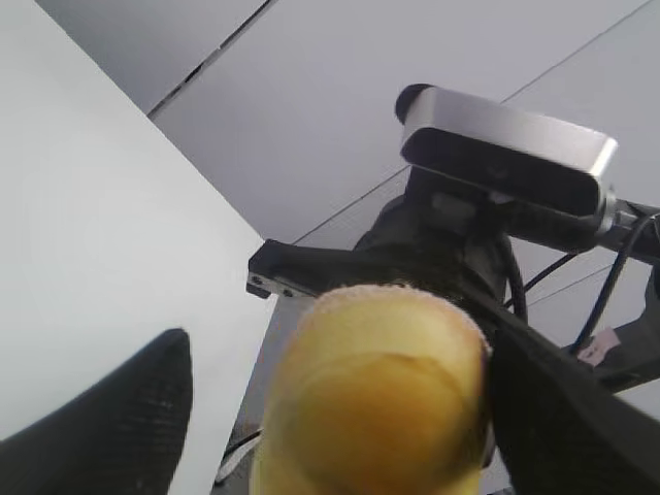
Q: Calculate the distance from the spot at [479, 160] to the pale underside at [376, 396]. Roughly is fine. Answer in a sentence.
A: The spot at [479, 160] and the pale underside at [376, 396] are 126 millimetres apart.
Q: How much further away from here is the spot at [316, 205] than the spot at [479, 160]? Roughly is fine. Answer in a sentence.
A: The spot at [316, 205] sits deeper in the scene than the spot at [479, 160], by 738 millimetres.
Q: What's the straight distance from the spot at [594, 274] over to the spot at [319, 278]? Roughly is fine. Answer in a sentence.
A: The distance from the spot at [594, 274] to the spot at [319, 278] is 885 millimetres.
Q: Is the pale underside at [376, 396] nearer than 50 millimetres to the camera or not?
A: nope
